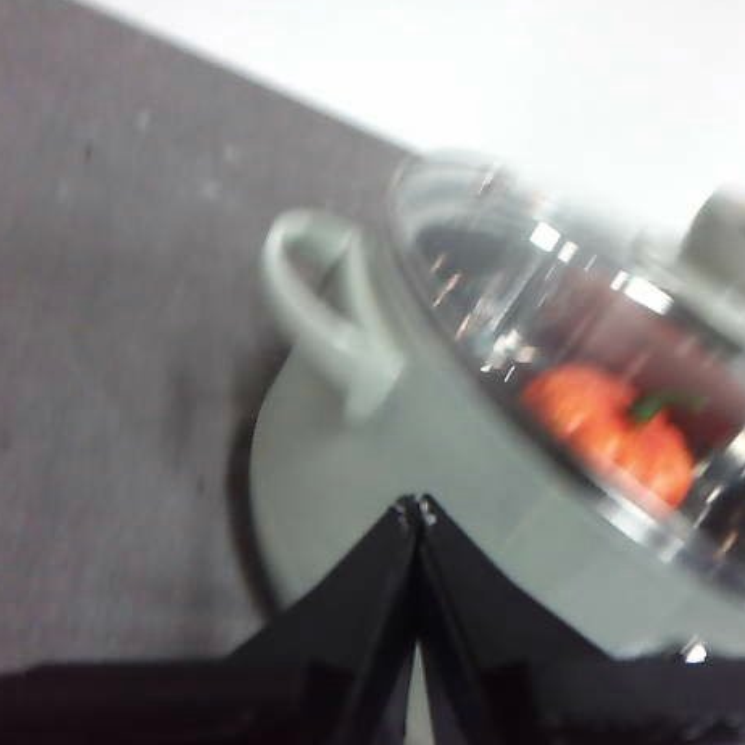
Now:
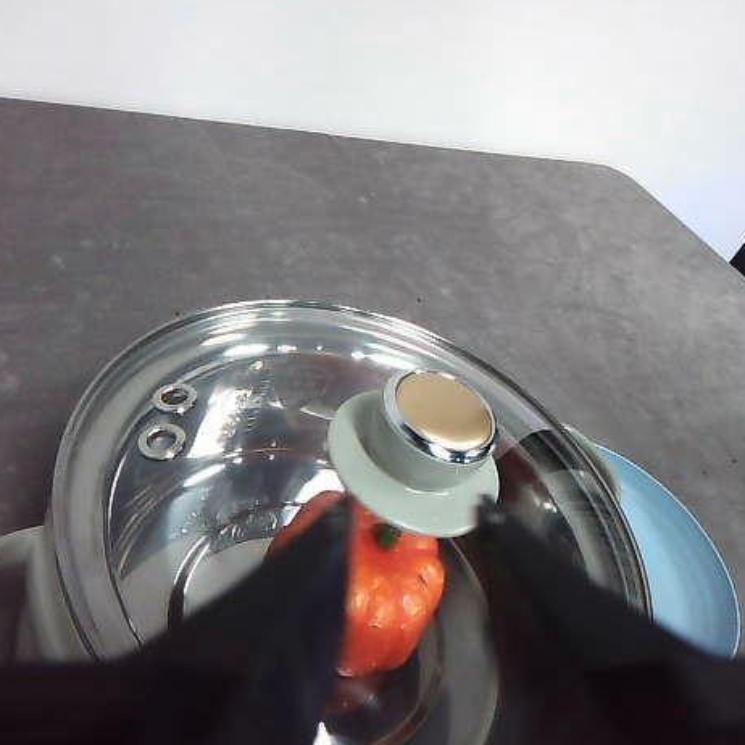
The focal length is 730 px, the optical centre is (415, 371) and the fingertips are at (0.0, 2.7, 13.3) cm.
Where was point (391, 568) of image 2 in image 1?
[631, 441]
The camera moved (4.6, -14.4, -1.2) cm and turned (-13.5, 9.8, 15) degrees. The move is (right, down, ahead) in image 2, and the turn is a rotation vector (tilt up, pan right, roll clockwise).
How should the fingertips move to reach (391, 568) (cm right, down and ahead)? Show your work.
Same point in image 1: (631, 441)
Lens distortion: small
Without the rotation = (631, 441) rotated by (13.5, -9.8, -15) degrees = (491, 229)
Shift in y = 229 − 568 = -339 px
Pixels from centre = 229 − 371 = -142 px
Depth = (focal length × move down − pixels from centre × move ahead) ÷ shift = (730 × (-14.4) − (-142) × (-1.2)) ÷ (-339) = (-10512 − 170.4) ÷ (-339) = -10682.4 ÷ (-339) = 31.5 cm
Right of the camera = (x − centre x) × depth ÷ focal length = (391 − 415) × 31.5 ÷ 730 = -1.0 cm
Down from the camera = (y − centre y) × depth ÷ focal length = (568 − 371) × 31.5 ÷ 730 = 8.5 cm
From the fingertips = (right, down, depth) − fingertips = (-1.0, 8.5, 31.5) − (0.0, 2.7, 13.3) = (-1.0, 5.8, 18.2) cm
Would the fingertips close on that exact spot? no
